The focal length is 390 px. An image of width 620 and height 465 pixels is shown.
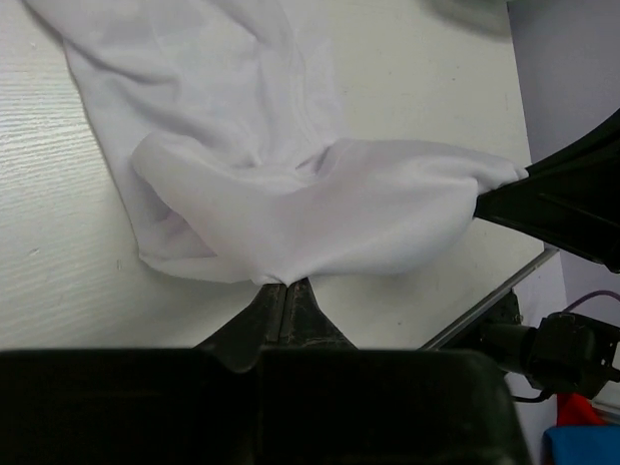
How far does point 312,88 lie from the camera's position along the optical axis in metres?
0.365

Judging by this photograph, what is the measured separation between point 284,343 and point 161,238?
21.1 centimetres

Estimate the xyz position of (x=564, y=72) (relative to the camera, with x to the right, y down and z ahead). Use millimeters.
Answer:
(398, -250, 619)

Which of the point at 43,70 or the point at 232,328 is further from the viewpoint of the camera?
the point at 43,70

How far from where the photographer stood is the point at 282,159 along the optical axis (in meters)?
0.321

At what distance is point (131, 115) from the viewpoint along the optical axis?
0.878 feet

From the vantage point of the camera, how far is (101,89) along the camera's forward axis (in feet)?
0.844

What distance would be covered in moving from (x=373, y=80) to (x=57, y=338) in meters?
0.366

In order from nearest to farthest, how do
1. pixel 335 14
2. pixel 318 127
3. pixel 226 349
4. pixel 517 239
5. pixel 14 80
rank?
pixel 226 349, pixel 14 80, pixel 318 127, pixel 335 14, pixel 517 239

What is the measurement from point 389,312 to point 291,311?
13.48 inches

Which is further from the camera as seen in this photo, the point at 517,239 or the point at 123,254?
the point at 517,239

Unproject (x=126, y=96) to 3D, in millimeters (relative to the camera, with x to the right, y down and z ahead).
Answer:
(-124, -92, 265)

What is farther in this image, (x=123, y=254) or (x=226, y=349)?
(x=123, y=254)

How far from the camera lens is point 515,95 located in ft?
2.037

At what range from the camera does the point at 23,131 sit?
0.231 meters

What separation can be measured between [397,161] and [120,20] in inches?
8.17

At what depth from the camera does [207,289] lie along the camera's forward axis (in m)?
0.300

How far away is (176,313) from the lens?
0.285 m

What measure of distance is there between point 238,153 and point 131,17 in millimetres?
115

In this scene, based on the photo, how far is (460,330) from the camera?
49.8cm

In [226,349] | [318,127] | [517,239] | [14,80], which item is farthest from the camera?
[517,239]

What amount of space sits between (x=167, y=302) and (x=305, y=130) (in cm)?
18.5

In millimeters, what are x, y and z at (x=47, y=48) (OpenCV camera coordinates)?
(-162, -113, 239)
